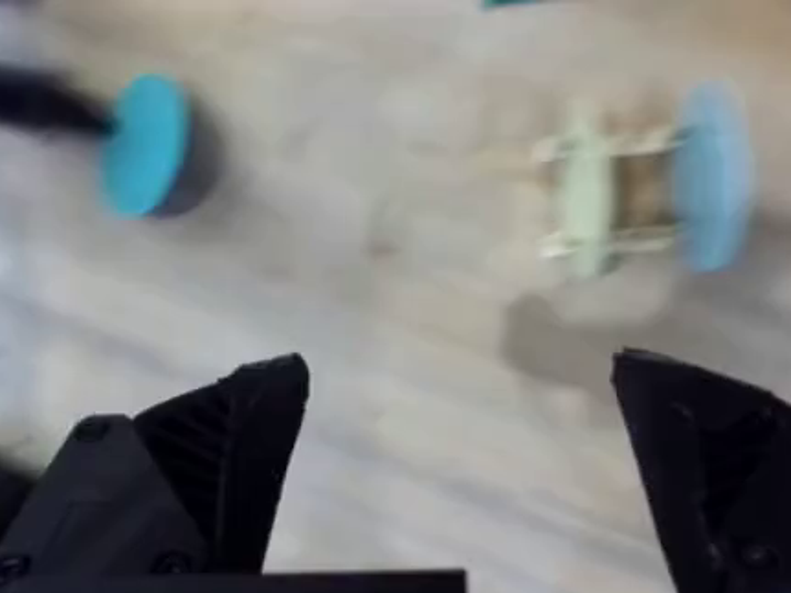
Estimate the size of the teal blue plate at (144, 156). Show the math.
Actual span ≈ 11.2 cm
Endpoints: (129, 215), (165, 78)
Span in the image = √((165 − 129)² + (215 − 78)²) = 142 px
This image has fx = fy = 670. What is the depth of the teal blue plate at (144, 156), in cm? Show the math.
Depth = focal length × actual span ÷ span in the image = 670 × 11.2 ÷ 142 = 52.8 cm
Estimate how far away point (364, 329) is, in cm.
52.3
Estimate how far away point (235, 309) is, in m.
0.54
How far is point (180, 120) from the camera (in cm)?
52.6
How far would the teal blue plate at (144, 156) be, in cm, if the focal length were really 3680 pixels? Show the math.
Depth = focal length × actual span ÷ span in the image = 3680 × 11.2 ÷ 142 = 290.3 cm
